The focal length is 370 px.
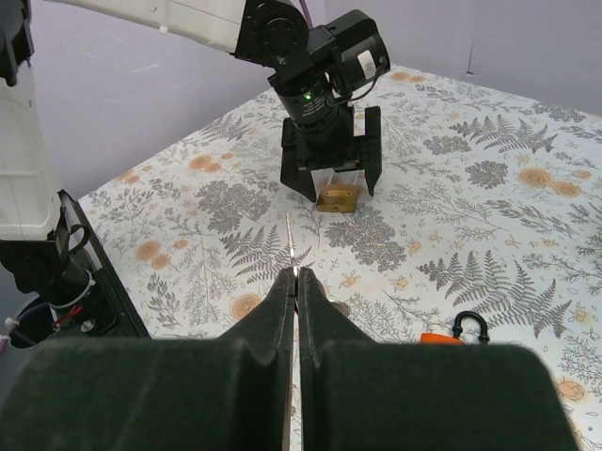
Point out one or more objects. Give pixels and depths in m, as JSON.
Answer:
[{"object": "key", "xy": [290, 240], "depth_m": 0.514}]

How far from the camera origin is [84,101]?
0.692 meters

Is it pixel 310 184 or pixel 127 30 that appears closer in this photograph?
pixel 310 184

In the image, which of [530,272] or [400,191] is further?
[400,191]

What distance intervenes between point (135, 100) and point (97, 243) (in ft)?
1.041

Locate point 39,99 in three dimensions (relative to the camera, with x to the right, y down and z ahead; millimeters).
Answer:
(-464, -231, 646)

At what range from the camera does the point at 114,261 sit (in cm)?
57.5

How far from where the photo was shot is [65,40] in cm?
63.2

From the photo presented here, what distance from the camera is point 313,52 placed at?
35.7 centimetres

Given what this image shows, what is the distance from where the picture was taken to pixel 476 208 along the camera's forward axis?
49.0 centimetres

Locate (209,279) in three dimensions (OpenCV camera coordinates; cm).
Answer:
(-12.6, 6.9, 50.8)

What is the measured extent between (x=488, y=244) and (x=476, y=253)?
0.020 metres

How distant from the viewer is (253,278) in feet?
1.615

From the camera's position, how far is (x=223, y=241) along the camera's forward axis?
0.551 metres

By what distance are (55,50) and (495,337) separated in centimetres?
79.1

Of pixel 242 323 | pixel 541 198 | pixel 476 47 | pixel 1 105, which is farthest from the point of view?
pixel 476 47

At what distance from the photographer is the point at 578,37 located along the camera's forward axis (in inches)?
21.43

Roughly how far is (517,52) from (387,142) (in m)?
0.270
